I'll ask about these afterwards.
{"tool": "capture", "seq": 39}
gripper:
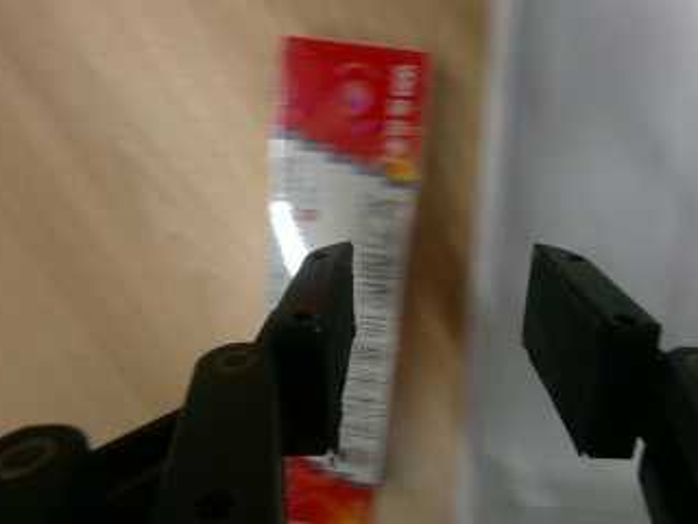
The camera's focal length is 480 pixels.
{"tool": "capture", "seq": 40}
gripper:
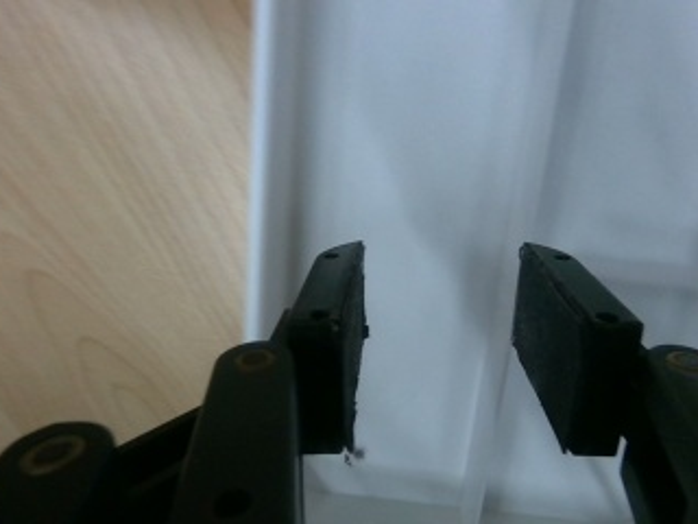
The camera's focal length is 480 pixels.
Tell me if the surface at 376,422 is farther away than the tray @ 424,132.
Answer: Yes.
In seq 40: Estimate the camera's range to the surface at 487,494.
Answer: The camera is 18.2 cm from the surface at 487,494.
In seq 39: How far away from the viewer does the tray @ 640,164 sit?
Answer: I'd say 14.1 cm.
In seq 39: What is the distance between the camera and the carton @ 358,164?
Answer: 13.1 cm, roughly.
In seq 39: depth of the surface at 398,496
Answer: It's roughly 17.0 cm from the lens.
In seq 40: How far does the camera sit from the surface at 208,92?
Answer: Approximately 15.8 cm.
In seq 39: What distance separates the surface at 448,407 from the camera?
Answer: 16.2 cm.
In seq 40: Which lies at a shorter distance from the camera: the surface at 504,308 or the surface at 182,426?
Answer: The surface at 182,426 is nearer the lens.
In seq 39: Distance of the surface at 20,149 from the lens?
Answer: The camera is 16.6 cm from the surface at 20,149.
